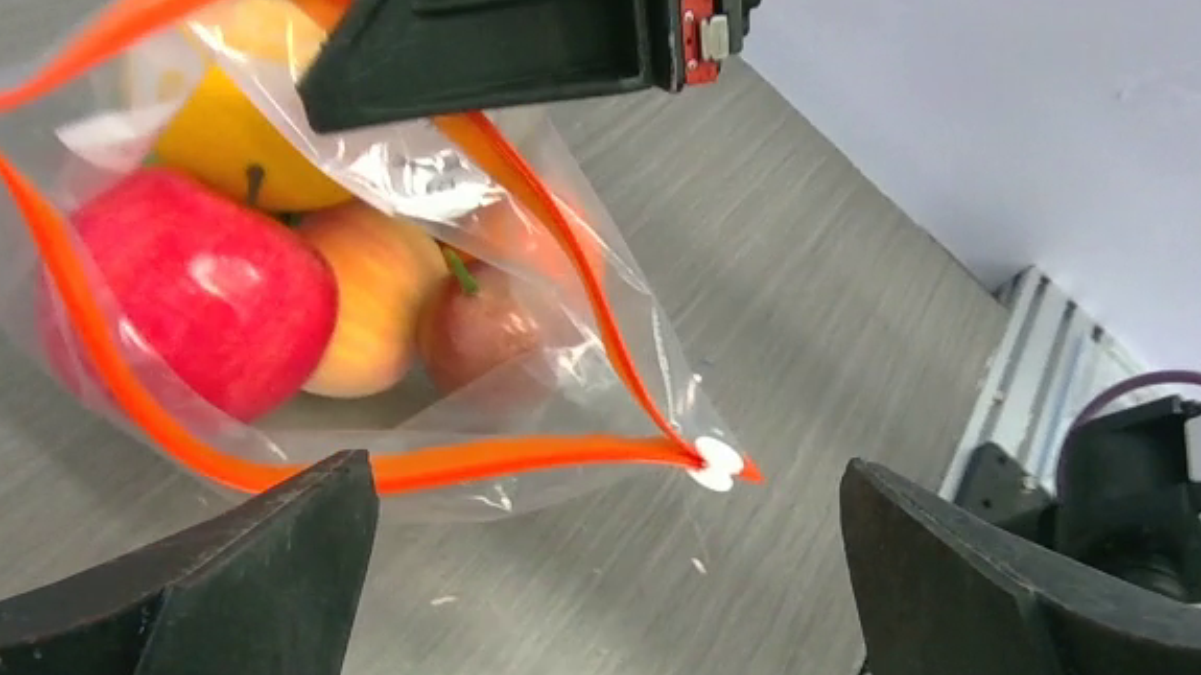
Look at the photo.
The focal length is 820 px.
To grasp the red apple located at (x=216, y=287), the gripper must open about 4.6 centimeters.
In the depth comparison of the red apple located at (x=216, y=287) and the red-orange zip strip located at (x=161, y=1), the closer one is the red-orange zip strip.
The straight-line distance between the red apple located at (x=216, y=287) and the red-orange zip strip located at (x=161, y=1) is 7.3 centimeters.
